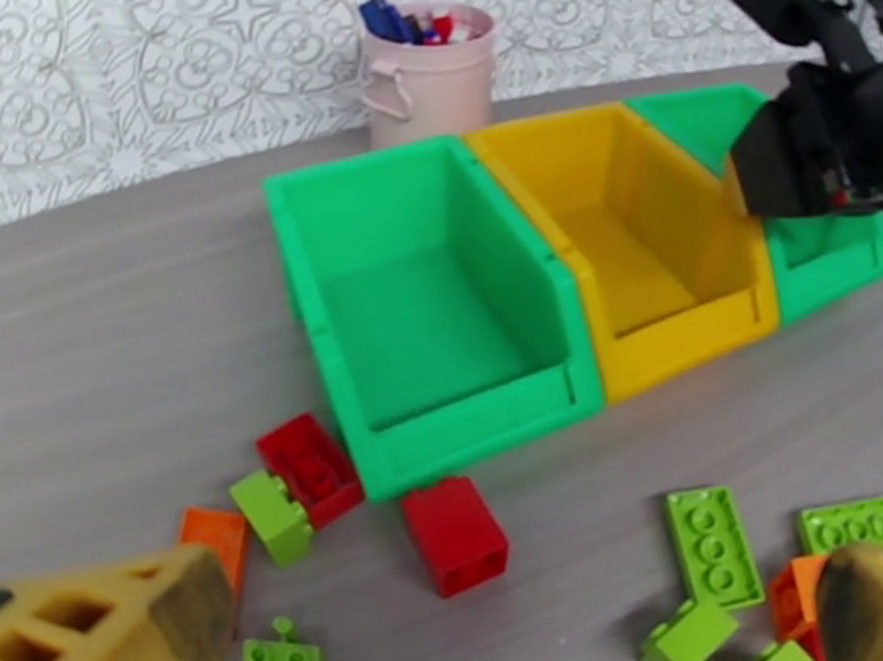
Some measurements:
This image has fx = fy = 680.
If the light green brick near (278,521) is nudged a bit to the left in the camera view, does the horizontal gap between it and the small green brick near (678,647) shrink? no
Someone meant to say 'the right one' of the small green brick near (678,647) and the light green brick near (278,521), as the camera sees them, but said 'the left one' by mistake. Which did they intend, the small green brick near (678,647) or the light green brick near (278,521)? the small green brick
